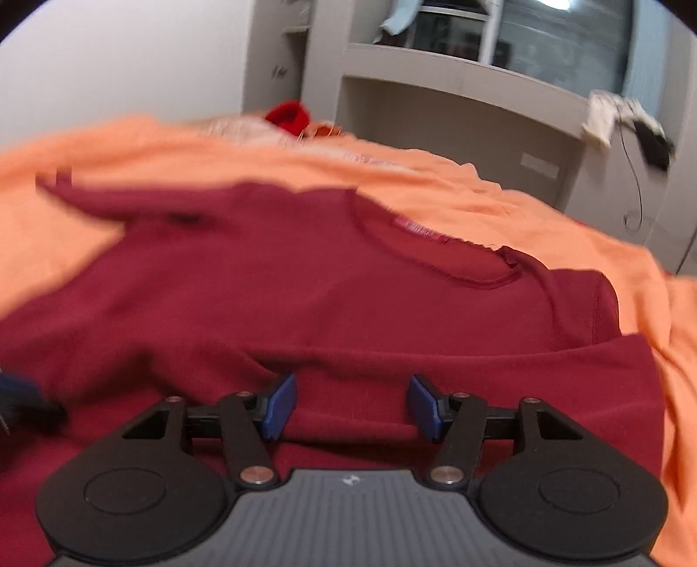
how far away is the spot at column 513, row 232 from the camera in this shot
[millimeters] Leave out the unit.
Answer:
370
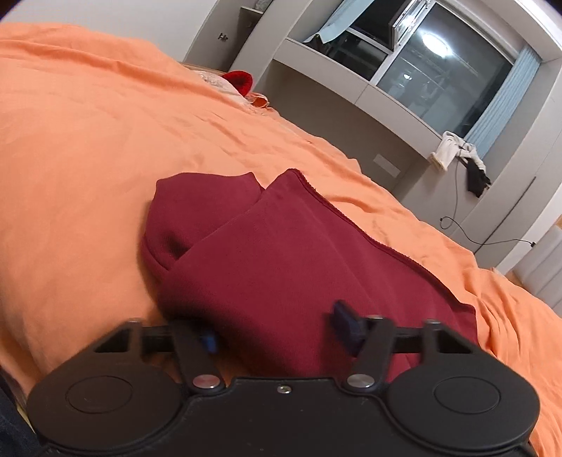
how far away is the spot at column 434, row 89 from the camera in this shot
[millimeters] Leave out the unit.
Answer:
1966
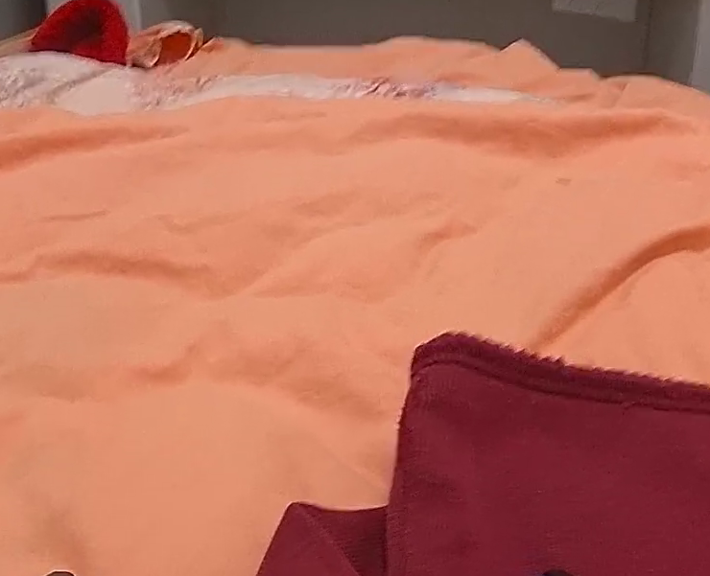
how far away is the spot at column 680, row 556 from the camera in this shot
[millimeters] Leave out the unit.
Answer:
159
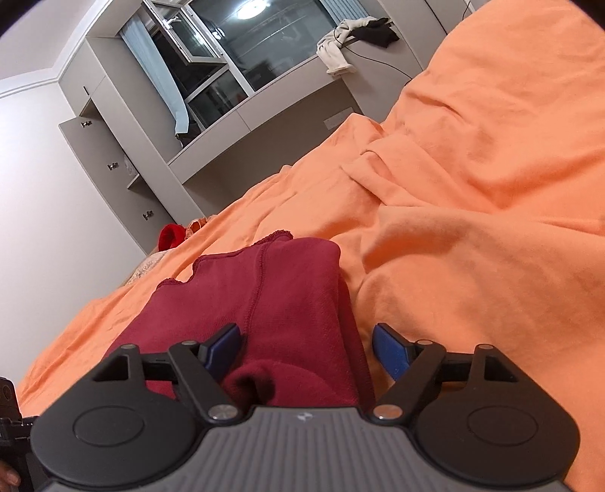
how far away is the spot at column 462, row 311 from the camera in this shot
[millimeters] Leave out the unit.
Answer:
117
